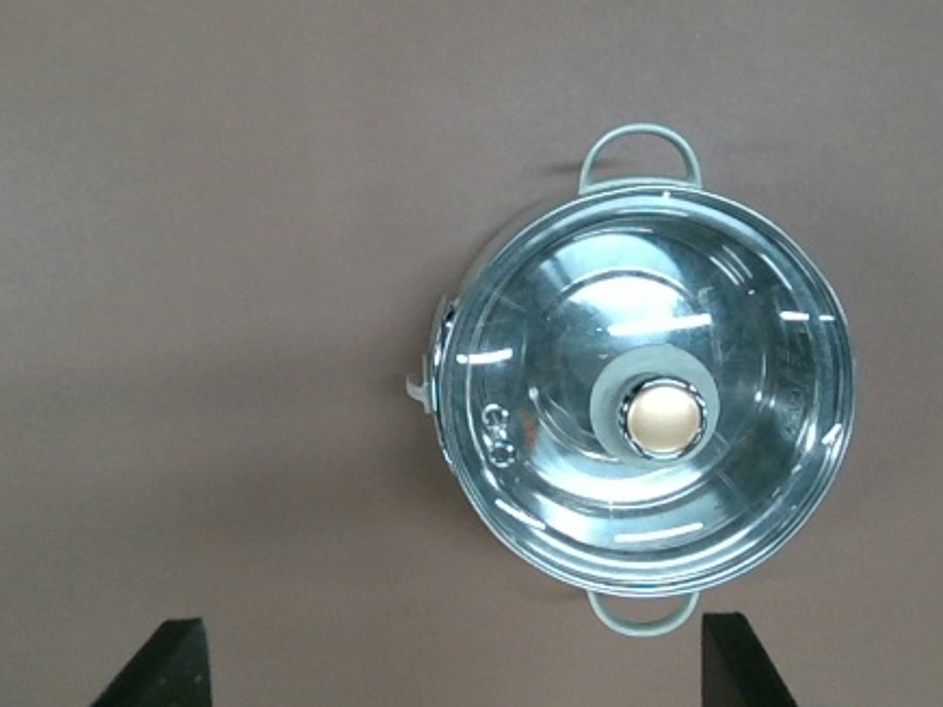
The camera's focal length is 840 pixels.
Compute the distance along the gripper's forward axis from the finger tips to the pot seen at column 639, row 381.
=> 0.266 metres
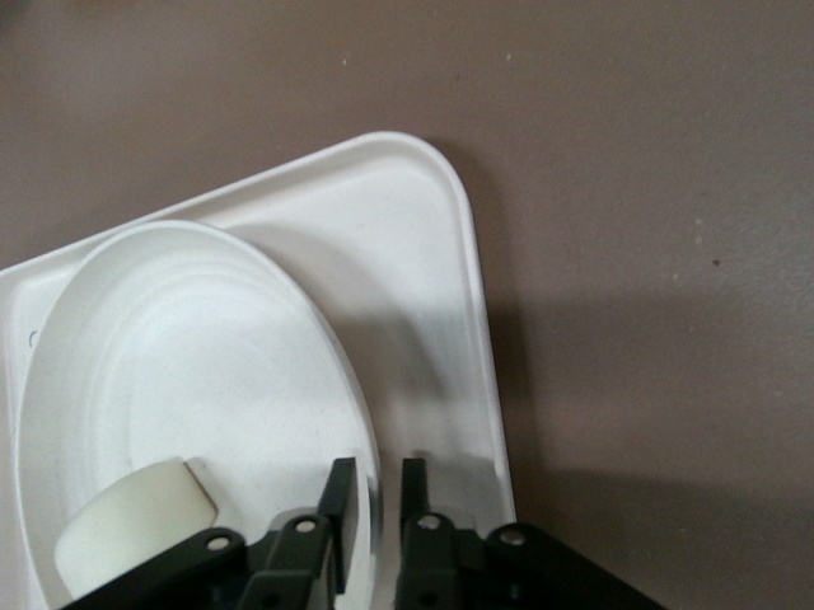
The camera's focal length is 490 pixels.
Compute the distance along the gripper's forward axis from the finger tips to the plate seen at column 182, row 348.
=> 0.047 metres
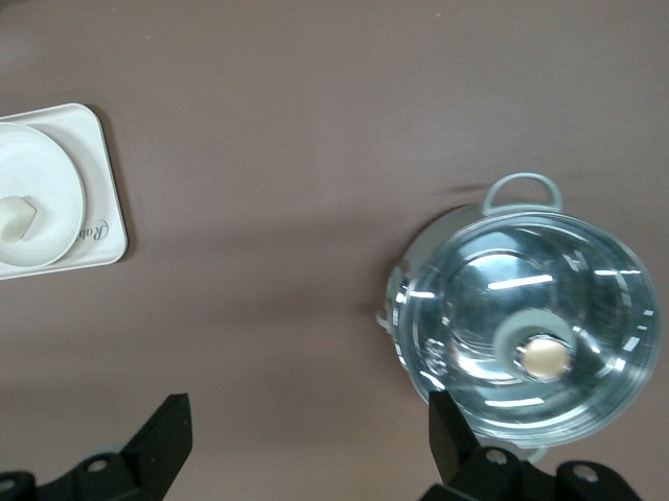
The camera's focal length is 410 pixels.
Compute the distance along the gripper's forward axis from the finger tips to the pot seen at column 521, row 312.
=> 0.198 metres
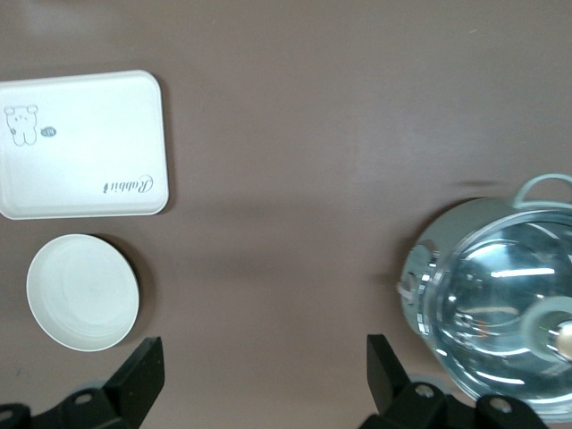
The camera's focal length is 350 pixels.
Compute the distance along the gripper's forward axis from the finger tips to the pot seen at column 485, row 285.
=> 0.289 metres
